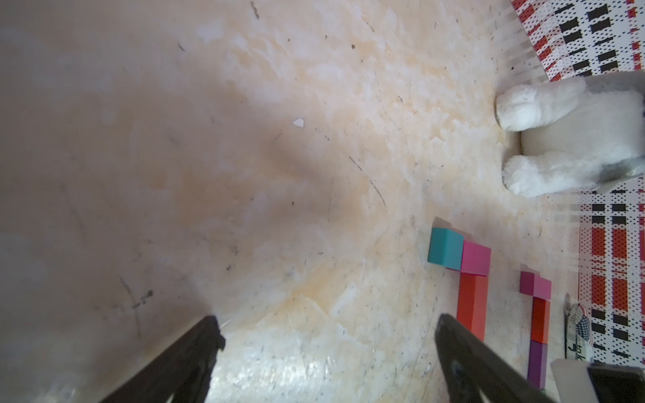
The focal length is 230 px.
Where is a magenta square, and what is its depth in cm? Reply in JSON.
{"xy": [476, 259], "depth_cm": 22.2}
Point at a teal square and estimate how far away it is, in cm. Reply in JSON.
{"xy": [445, 250], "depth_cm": 19.2}
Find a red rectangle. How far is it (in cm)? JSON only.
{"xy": [471, 311], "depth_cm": 21.9}
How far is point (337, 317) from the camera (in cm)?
14.5
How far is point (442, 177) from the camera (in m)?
0.217
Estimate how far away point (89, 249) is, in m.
0.083
